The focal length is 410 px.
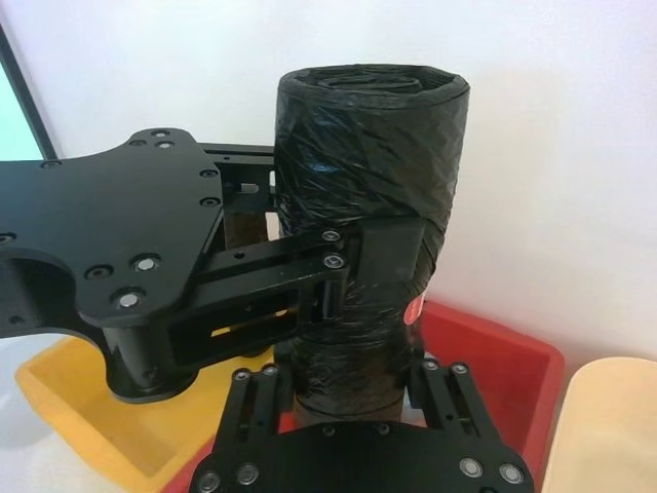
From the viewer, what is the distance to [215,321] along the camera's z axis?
90mm

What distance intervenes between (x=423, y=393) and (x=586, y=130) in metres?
0.20

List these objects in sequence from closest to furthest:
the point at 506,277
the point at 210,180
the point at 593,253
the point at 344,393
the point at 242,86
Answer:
the point at 210,180 → the point at 344,393 → the point at 593,253 → the point at 506,277 → the point at 242,86

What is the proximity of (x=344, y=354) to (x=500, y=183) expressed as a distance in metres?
0.21

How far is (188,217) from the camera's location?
99 mm

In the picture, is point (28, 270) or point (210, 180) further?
point (210, 180)

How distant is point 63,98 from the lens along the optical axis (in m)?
0.61

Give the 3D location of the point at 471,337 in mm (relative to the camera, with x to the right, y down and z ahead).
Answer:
(121, 78, 346)

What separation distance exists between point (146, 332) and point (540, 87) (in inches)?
10.35

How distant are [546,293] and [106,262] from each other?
0.32 meters

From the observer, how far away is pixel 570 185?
26.4cm

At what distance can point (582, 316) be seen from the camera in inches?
11.92

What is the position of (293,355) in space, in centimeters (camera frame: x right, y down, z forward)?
(-1.4, 4.0, 14.8)

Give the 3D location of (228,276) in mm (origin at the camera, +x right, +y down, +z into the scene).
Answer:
(-23, 7, 91)

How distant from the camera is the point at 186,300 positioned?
3.23 inches

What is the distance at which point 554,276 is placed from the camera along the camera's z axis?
0.988 ft

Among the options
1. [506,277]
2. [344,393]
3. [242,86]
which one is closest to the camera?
[344,393]

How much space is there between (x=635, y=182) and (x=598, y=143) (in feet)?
0.10

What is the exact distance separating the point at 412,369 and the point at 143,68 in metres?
0.46

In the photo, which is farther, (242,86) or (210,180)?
(242,86)

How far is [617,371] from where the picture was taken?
0.29 metres

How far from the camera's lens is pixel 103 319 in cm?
7.3
